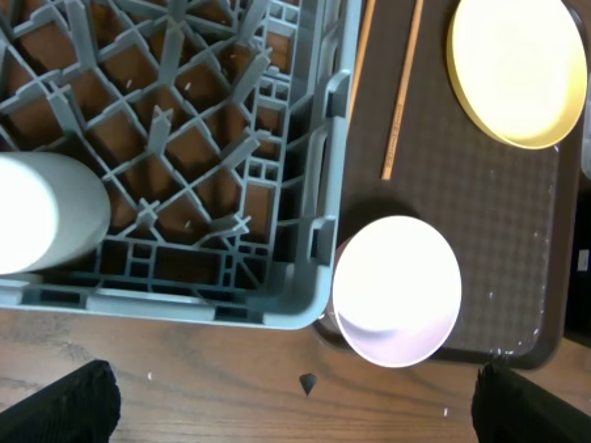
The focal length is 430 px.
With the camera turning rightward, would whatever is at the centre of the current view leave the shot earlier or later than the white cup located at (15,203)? Later.
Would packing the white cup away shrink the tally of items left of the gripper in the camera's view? Yes.
